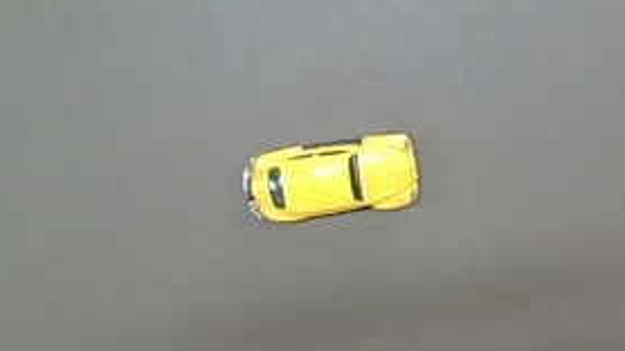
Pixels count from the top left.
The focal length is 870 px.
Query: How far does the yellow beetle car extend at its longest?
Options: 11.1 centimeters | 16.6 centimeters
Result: 11.1 centimeters
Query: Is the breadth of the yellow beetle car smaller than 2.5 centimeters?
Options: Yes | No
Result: No
